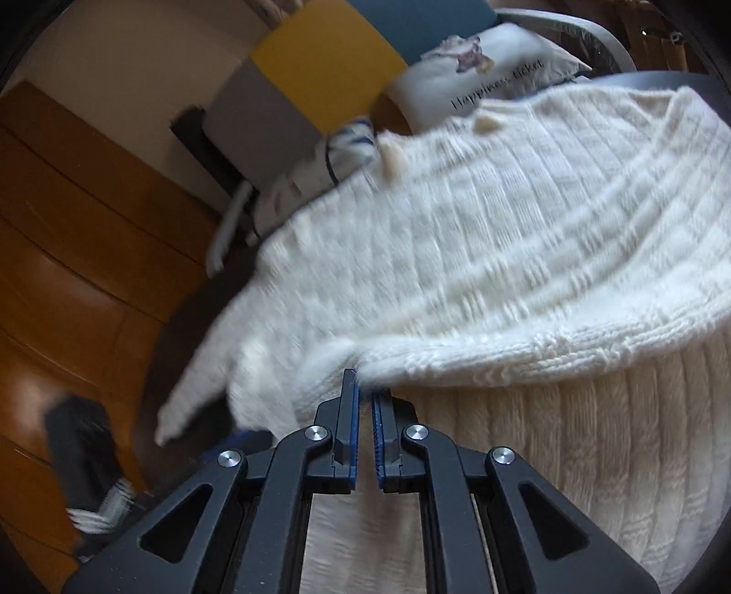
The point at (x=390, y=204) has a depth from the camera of 23.0 cm.
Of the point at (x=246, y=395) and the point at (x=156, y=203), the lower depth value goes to the point at (x=246, y=395).
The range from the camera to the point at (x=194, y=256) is 127.8 cm.
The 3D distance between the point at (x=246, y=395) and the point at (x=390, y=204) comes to 20.8 cm.
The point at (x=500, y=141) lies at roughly 17.8 cm from the camera.
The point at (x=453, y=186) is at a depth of 19.3 cm.
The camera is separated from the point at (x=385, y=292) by 19.2 cm.
